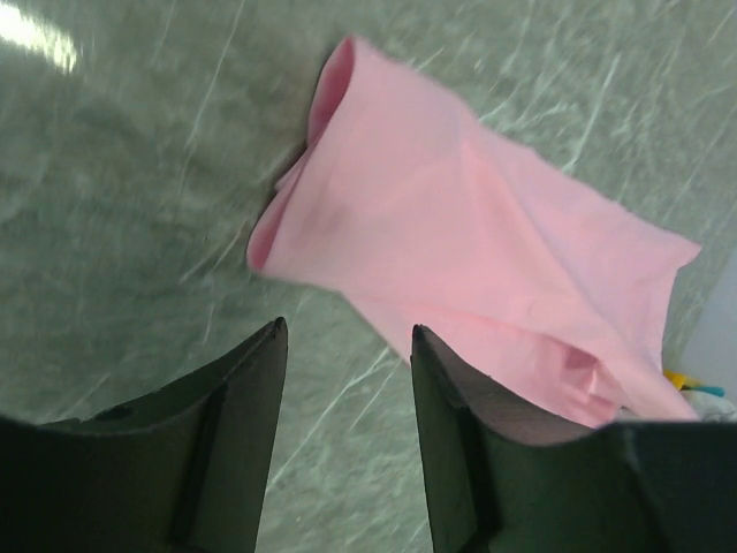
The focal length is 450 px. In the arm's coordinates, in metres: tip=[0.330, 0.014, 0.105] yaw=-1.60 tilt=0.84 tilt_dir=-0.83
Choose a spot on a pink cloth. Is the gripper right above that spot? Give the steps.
Pink cloth: at (410, 210)
Going straight down, the gripper lands at: (237, 267)
Offset right in the image ≈ 0.087 m
Offset up in the image ≈ 0.023 m
Image right, in the arm's axes = (cos(yaw), sin(yaw)) = (cos(-1.60), sin(-1.60)) = (-0.029, -1.000)
Image up, in the arm's axes = (-sin(yaw), cos(yaw)) = (1.000, -0.029)
Move = offset right · image right + offset up · image up = 0.087 · (-0.029, -1.000) + 0.023 · (1.000, -0.029) = (0.020, -0.088) m
Target = tip + move = (0.330, 0.014) + (0.020, -0.088) = (0.350, -0.074) m
Length of the move = √(0.020² + (-0.088)²) = 0.090 m
Lined up (within 0.02 m)? 0.090 ≥ 0.02, so no
